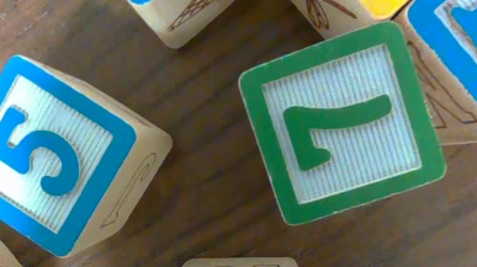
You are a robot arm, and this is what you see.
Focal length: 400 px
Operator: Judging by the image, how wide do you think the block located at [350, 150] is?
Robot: Probably around 3.0 cm.
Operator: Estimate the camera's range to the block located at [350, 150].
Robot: Its depth is about 7.2 cm.
